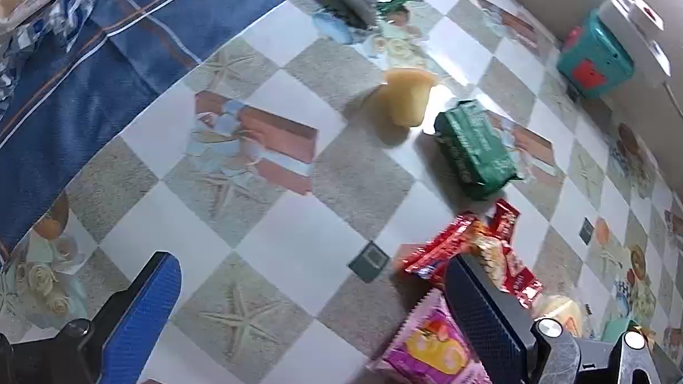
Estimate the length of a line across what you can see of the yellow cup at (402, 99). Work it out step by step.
Physical size ≈ 4.4 cm
Endpoints: (393, 124), (415, 68)
Apparent size = √((415 - 393)² + (124 - 68)²) = 60 px
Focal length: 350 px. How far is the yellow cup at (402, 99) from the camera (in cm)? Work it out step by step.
Depth = focal length · physical size / apparent size = 350 · 4.4 / 60 = 25.7 cm
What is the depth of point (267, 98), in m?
0.25
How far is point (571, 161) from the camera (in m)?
0.29
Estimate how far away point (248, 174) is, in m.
0.23
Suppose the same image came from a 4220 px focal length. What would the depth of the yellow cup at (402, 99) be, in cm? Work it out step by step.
Depth = focal length · physical size / apparent size = 4220 · 4.4 / 60 = 309.5 cm
